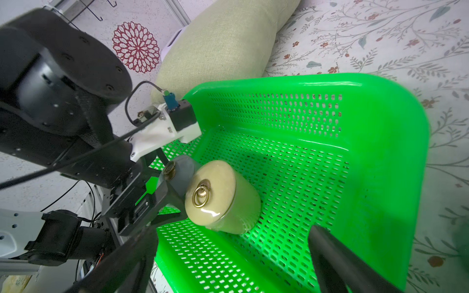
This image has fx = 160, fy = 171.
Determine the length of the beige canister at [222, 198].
approx. 10.9 cm
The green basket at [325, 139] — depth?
approx. 24.5 cm
